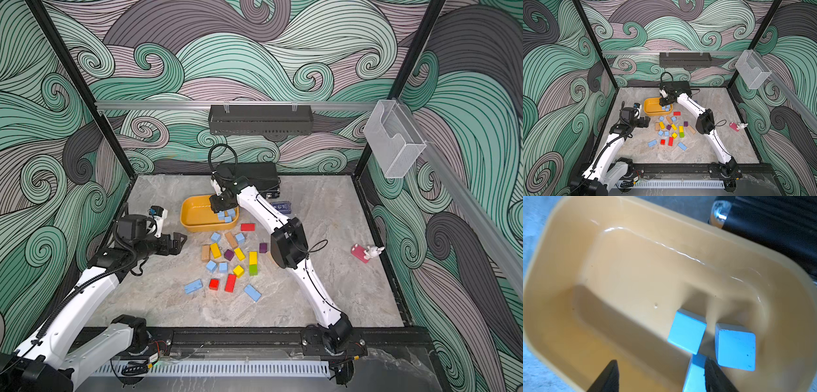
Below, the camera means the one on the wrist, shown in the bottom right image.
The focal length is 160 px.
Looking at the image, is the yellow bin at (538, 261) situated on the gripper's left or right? I'm going with left.
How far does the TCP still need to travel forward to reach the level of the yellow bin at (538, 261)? Roughly 3.5 in.
